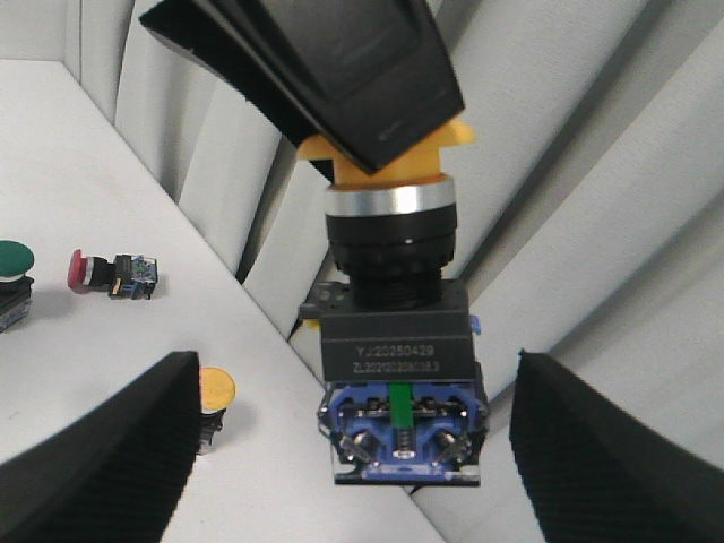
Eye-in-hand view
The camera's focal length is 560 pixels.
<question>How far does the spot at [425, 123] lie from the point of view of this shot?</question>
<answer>Approx. 105 mm.</answer>
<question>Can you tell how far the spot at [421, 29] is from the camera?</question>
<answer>Approx. 101 mm.</answer>
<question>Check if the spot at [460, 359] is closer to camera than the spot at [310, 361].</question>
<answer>Yes.</answer>
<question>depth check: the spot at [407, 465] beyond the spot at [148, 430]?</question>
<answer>Yes.</answer>
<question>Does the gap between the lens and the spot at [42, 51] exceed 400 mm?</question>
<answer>Yes.</answer>
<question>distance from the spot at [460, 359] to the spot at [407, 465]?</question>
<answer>Approx. 25 mm.</answer>
